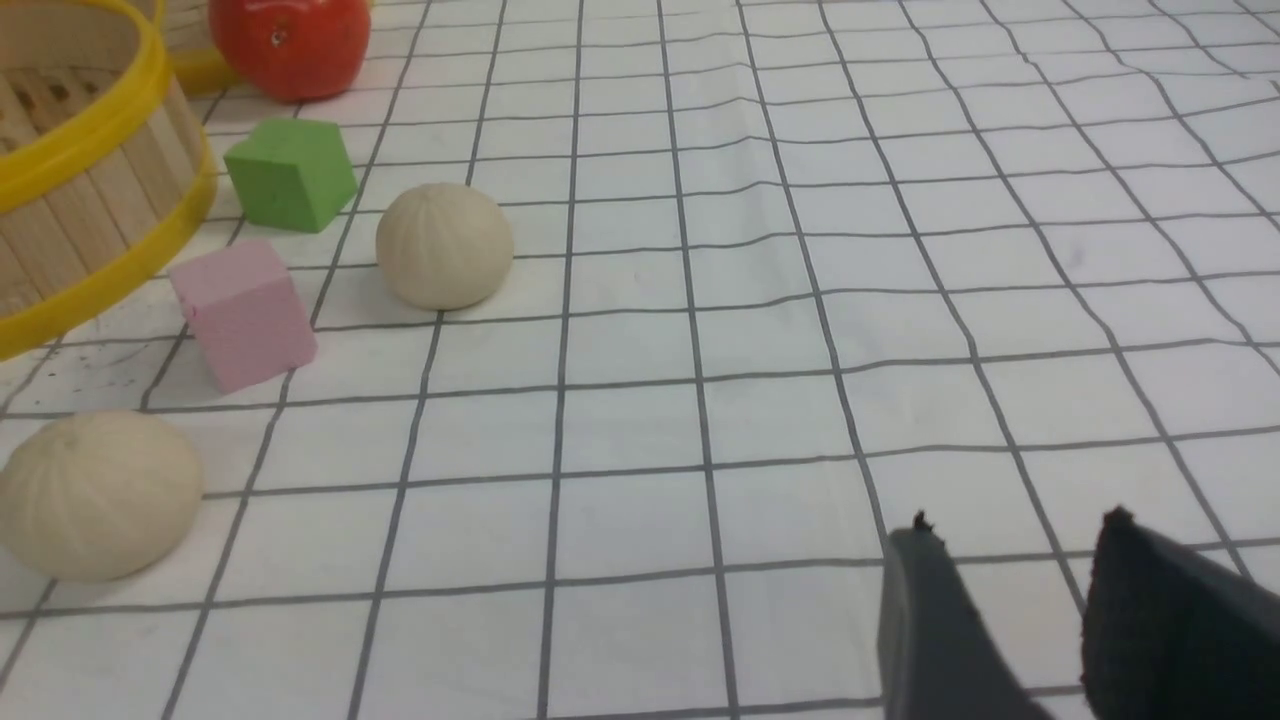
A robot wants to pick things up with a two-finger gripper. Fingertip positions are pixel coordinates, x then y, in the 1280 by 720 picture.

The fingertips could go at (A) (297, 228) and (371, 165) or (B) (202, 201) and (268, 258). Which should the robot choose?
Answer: A

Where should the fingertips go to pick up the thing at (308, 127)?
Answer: [[237, 233], [358, 153]]

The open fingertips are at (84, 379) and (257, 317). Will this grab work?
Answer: No

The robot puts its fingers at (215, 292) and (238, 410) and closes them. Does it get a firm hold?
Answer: Yes

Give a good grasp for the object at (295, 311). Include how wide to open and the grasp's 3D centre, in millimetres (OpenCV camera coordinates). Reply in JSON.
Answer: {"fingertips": [[174, 366], [335, 307]], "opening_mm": 57, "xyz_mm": [-144, -15, 328]}

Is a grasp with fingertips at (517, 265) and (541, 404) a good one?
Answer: No

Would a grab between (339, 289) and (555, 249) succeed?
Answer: Yes

